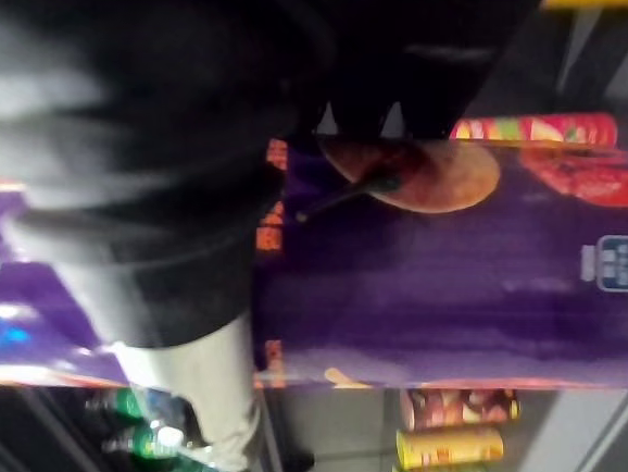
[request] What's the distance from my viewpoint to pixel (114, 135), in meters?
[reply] Approximately 0.043 meters
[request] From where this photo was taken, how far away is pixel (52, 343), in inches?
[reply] Approximately 2.9 inches
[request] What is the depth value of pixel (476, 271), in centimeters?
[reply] Approximately 7.6 centimeters
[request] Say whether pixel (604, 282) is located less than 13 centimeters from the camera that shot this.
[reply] Yep
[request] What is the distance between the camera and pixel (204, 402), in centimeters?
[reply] Approximately 6.7 centimeters
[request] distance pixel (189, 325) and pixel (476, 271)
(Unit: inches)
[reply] Approximately 2.5 inches
